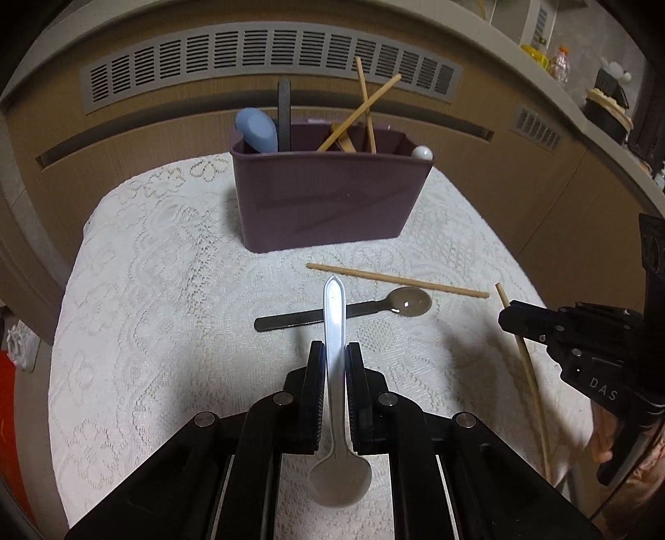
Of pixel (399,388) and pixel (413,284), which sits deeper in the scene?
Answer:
pixel (413,284)
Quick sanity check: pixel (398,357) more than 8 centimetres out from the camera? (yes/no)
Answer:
yes
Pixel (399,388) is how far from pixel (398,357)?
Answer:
2.7 centimetres
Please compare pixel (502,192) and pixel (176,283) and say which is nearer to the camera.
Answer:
pixel (176,283)
